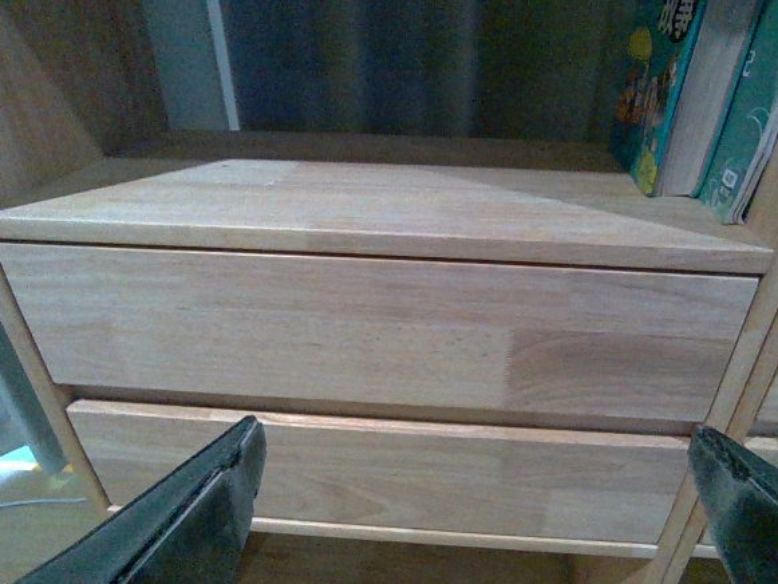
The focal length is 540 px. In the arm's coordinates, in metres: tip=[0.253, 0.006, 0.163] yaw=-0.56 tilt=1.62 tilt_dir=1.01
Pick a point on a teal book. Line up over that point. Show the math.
Teal book: at (656, 94)
Where the gripper would land: below the picture
Error right in the picture ≈ 0.182 m
Error up in the picture ≈ 0.402 m
Picture right, in the arm's axes = (cos(yaw), sin(yaw)) = (cos(-0.56), sin(-0.56)) = (0.847, -0.531)
Picture up, in the arm's axes = (-sin(yaw), cos(yaw)) = (0.531, 0.847)
Move = error right × picture right + error up × picture up = 0.182 × (0.847, -0.531) + 0.402 × (0.531, 0.847) = (0.368, 0.244) m
New position = tip + move = (0.253, 0.006) + (0.368, 0.244) = (0.621, 0.250) m
Length of the move = √(0.368² + 0.244²) = 0.442 m
Already lined up (within 0.02 m)? 0.442 ≥ 0.02, so no
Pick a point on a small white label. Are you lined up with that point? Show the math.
Small white label: at (733, 178)
Where the gripper would land: below the picture
Error right in the picture ≈ 0.218 m
Error up in the picture ≈ 0.317 m
Picture right, in the arm's axes = (cos(yaw), sin(yaw)) = (cos(-0.56), sin(-0.56)) = (0.847, -0.531)
Picture up, in the arm's axes = (-sin(yaw), cos(yaw)) = (0.531, 0.847)
Move = error right × picture right + error up × picture up = 0.218 × (0.847, -0.531) + 0.317 × (0.531, 0.847) = (0.353, 0.153) m
New position = tip + move = (0.253, 0.006) + (0.353, 0.153) = (0.606, 0.159) m
Length of the move = √(0.353² + 0.153²) = 0.385 m
Lined up (within 0.02 m)? 0.385 ≥ 0.02, so no
